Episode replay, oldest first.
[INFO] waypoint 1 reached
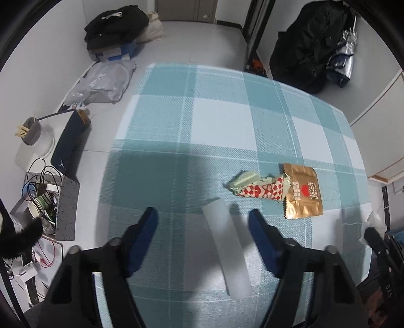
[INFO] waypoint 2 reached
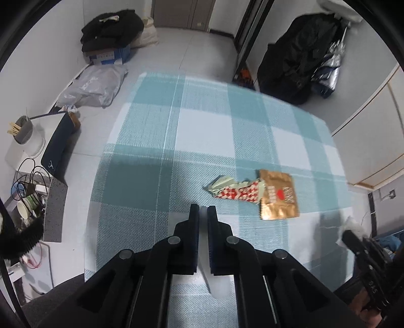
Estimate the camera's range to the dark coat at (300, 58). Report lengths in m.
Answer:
Estimated at 0.304 m.
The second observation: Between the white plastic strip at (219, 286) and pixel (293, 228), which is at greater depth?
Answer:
Pixel (293, 228).
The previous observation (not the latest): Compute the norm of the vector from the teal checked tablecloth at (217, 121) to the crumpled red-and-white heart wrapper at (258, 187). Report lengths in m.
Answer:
They're about 0.087 m apart.
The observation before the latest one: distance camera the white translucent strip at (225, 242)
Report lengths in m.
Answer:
Maybe 0.127 m.
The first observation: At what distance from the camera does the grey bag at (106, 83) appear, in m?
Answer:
I'd estimate 0.583 m.
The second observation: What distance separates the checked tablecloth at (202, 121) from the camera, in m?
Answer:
Around 0.201 m.
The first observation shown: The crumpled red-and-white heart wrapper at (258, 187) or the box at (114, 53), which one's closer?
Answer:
That's the crumpled red-and-white heart wrapper.
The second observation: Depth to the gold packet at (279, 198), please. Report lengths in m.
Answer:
Roughly 0.172 m from the viewpoint.
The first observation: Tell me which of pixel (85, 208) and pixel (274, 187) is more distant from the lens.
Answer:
It's pixel (85, 208).
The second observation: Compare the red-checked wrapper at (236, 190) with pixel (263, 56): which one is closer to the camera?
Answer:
Should be the red-checked wrapper at (236, 190).
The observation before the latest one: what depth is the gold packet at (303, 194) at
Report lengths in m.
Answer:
About 0.146 m from the camera.
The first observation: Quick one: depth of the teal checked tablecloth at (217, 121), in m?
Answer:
Around 0.172 m.
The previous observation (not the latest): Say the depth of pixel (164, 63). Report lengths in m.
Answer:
The depth is 0.205 m.
